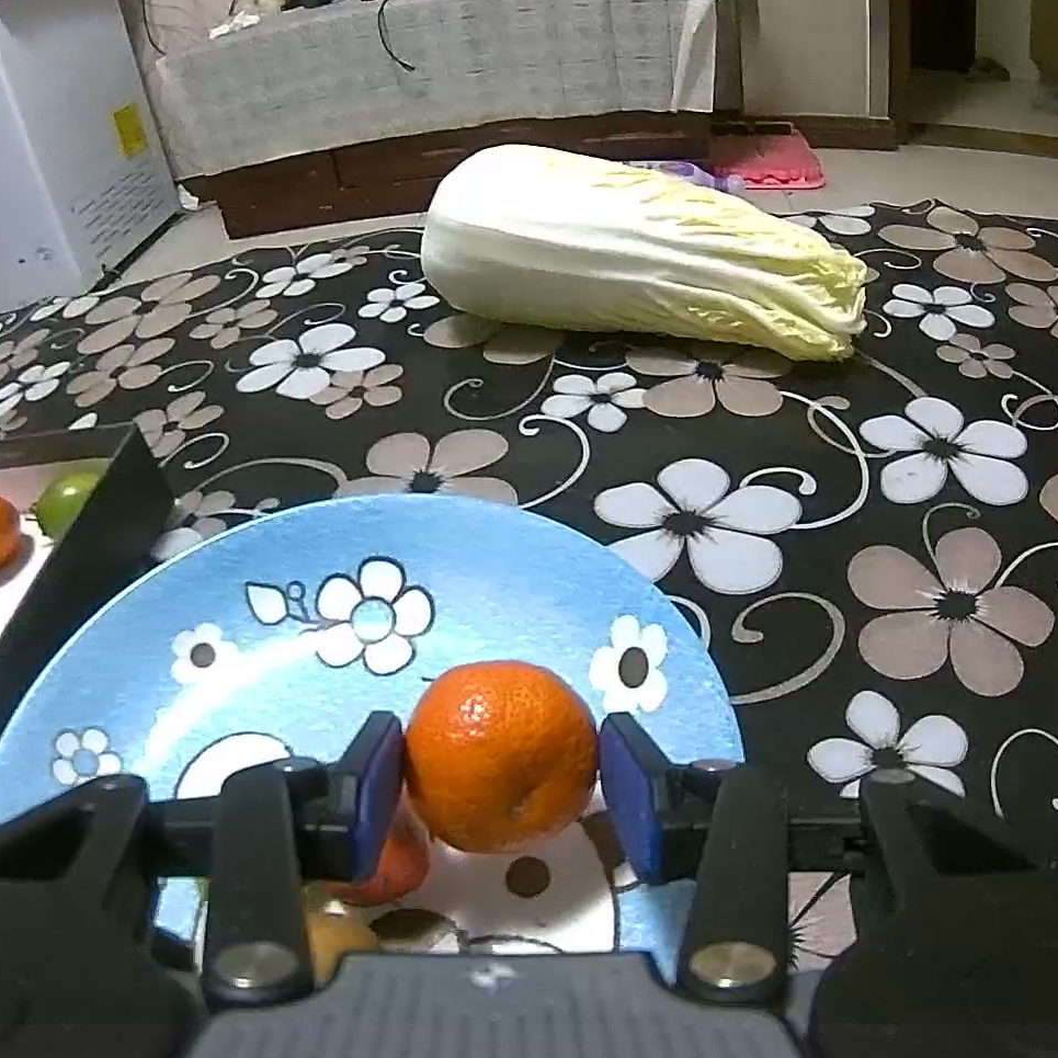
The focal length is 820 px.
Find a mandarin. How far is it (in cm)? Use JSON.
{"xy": [499, 755], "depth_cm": 13.1}
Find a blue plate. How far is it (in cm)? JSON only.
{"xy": [220, 625], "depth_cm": 25.3}
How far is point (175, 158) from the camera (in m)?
2.085
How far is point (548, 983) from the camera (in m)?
0.055
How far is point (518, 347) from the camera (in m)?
0.381
